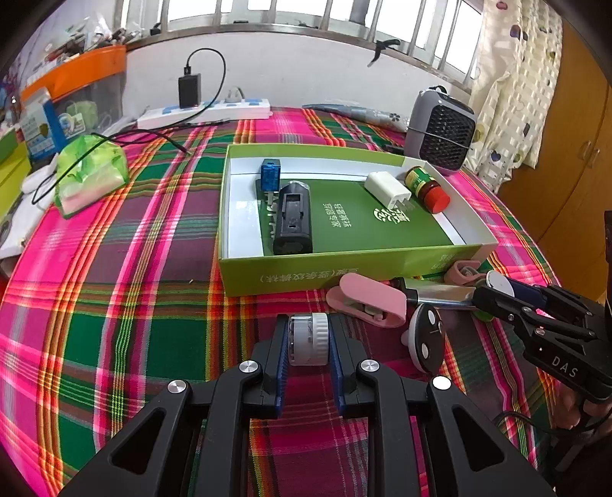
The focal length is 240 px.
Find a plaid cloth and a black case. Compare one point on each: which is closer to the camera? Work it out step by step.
Plaid cloth: at (114, 306), depth ≈ 11.7 cm
Black case: at (292, 218), depth ≈ 16.0 cm
Depths: 11.7 < 16.0
Closer to the camera: plaid cloth
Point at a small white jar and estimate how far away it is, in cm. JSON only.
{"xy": [308, 338], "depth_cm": 10.4}
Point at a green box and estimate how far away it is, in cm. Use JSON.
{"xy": [344, 263], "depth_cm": 13.4}
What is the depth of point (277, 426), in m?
0.10
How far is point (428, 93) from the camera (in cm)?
24.0
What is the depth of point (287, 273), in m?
0.13
